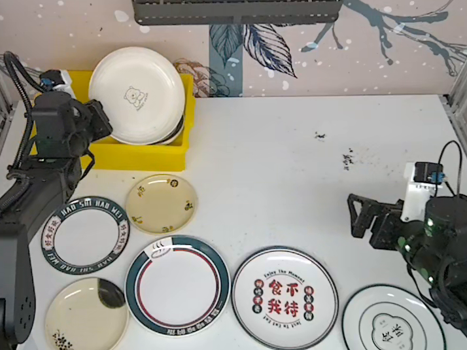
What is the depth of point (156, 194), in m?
1.058
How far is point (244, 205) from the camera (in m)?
1.047
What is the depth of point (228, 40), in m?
1.173
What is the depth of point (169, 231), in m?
0.991
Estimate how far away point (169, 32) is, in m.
1.146
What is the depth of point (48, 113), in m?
0.724
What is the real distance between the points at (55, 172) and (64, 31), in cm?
56.7
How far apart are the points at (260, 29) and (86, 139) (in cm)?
54.2
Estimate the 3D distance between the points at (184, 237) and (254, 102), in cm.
45.9
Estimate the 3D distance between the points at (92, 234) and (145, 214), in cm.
11.7
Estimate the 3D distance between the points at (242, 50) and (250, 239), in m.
0.477
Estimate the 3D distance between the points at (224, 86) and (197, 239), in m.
0.459
